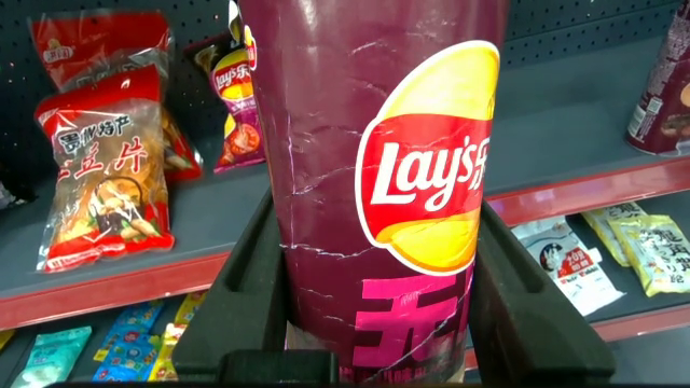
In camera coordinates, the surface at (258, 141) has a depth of 49 cm.
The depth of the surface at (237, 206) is 45 cm.
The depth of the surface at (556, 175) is 38 cm.
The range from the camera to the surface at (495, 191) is 37 cm.
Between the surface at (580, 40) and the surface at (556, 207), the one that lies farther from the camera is the surface at (580, 40).
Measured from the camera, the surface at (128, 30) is 51 cm away.
